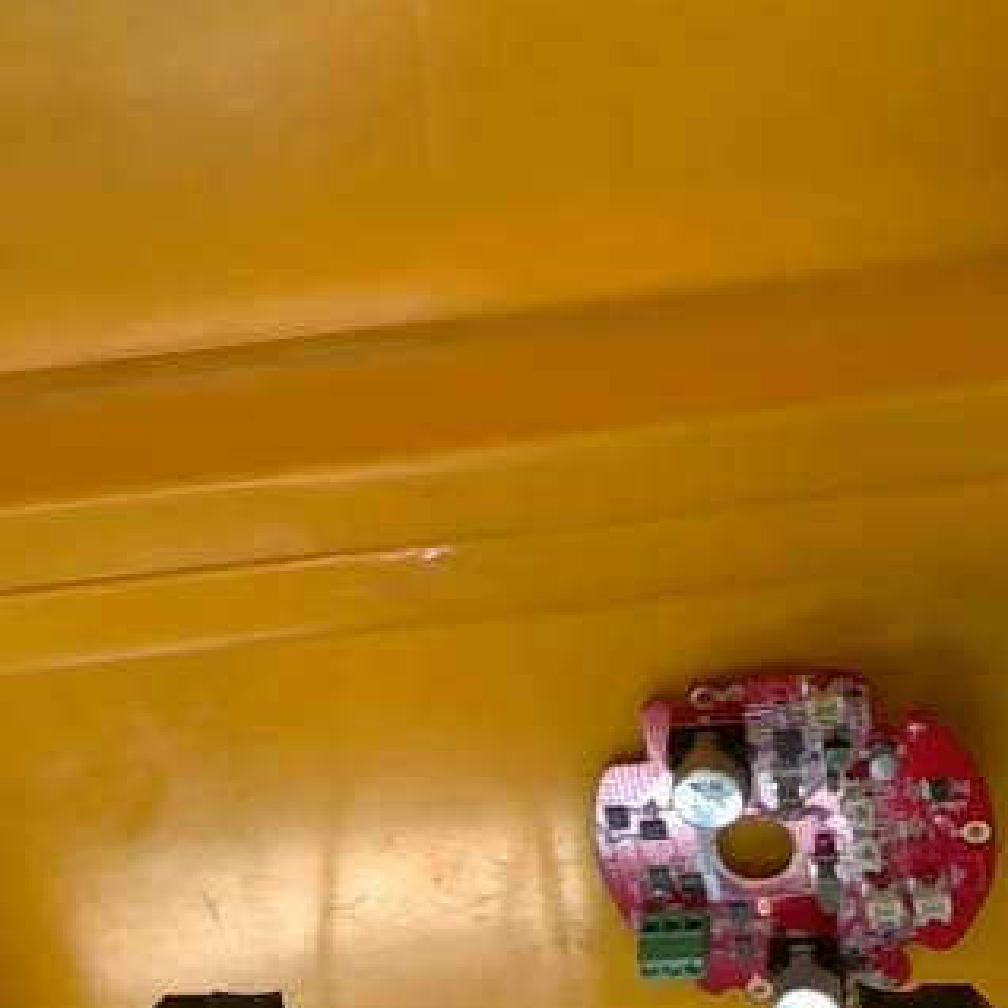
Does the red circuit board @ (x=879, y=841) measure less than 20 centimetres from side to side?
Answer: Yes.
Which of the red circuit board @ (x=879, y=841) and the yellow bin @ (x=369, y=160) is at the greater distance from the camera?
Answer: The red circuit board.
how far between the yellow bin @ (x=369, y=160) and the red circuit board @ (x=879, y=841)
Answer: About 18.6 centimetres.
